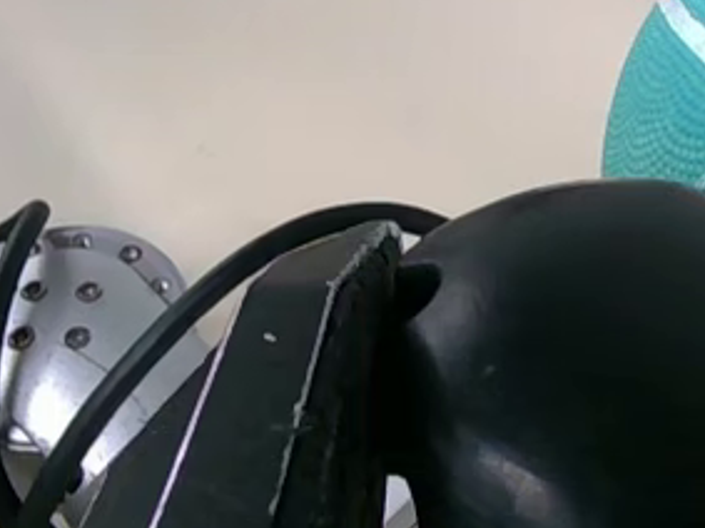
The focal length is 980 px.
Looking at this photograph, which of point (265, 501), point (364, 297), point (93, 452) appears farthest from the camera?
point (93, 452)

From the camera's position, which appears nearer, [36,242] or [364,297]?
[364,297]

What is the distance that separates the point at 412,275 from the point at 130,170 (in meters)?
0.368

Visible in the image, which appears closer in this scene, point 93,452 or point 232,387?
point 232,387

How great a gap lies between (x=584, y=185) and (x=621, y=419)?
3.1 cm

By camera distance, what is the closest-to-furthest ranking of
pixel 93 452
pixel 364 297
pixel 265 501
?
1. pixel 265 501
2. pixel 364 297
3. pixel 93 452

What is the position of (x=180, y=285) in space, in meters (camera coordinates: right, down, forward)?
(-0.043, 0.005, 0.259)

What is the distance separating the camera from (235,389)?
0.070 metres

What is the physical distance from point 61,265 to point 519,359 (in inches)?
7.51

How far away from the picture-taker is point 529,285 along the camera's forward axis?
82 mm

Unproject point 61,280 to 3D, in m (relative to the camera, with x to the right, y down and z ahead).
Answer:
(-0.069, 0.003, 0.247)

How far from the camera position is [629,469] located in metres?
0.070

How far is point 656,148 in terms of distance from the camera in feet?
0.668

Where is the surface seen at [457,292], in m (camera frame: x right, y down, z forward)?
(0.009, 0.002, 0.086)

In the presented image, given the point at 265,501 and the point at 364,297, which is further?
the point at 364,297

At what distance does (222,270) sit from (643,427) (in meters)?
0.155

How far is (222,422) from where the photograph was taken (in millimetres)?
68

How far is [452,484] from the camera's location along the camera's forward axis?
3.01 inches

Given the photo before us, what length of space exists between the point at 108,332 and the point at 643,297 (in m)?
0.182

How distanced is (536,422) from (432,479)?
10 millimetres

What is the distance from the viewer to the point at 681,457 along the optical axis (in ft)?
0.229

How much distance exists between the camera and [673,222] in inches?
3.37

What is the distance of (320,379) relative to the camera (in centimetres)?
7.2
